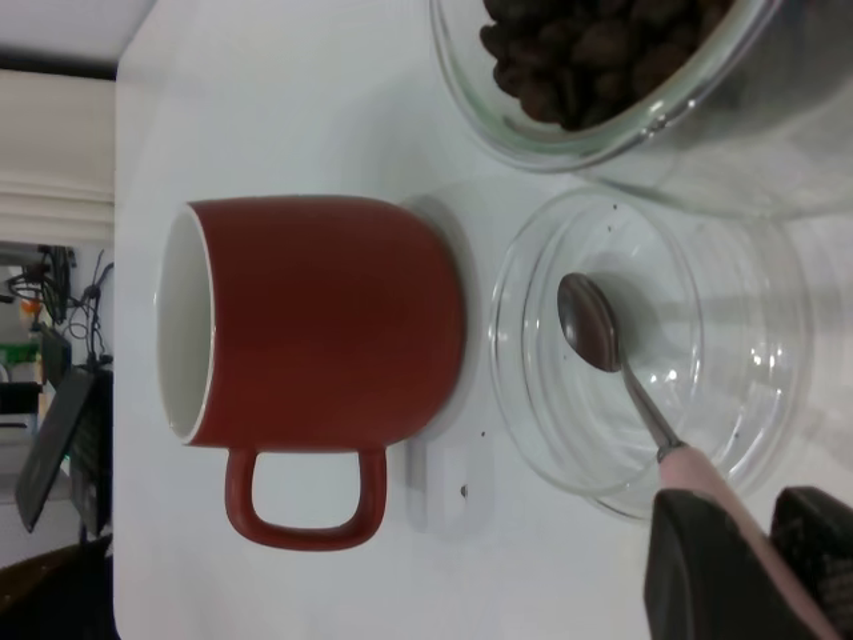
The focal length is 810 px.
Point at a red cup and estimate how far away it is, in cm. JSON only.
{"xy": [317, 306], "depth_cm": 24.9}
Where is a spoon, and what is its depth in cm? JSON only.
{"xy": [588, 319], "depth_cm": 21.5}
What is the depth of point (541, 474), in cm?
24.7
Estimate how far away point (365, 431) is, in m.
0.274
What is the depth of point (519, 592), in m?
0.257
